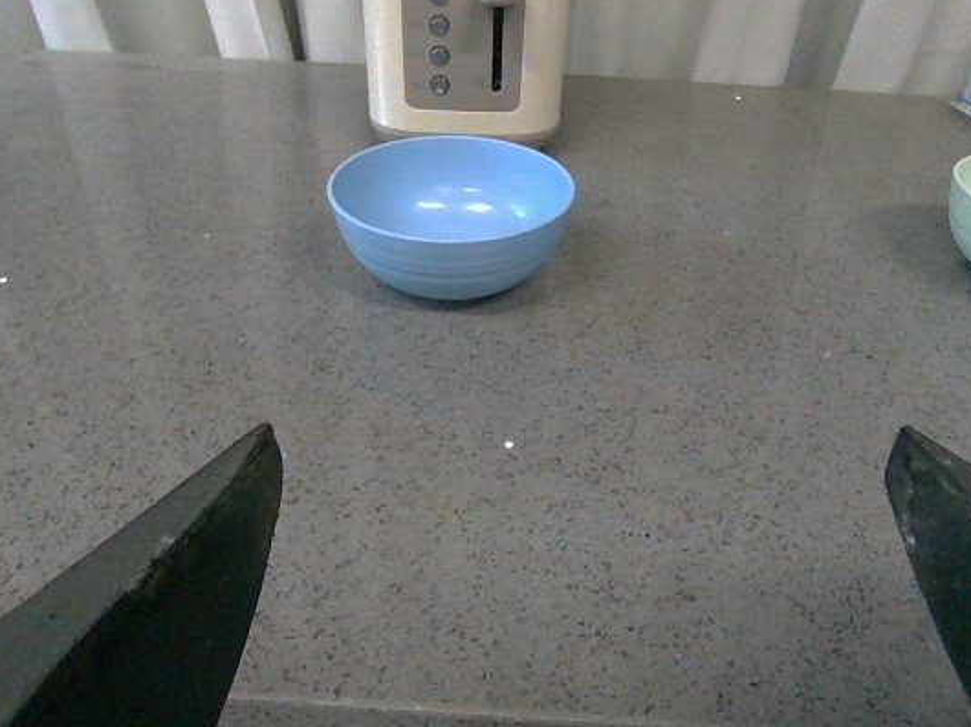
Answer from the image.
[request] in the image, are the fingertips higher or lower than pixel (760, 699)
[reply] higher
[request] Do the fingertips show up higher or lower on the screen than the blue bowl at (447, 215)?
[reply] lower
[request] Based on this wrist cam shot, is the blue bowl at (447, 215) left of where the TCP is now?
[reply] yes
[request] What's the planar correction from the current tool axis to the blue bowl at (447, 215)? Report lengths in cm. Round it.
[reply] left: 5 centimeters; down: 12 centimeters
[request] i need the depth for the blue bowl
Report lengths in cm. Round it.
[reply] about 47 centimeters
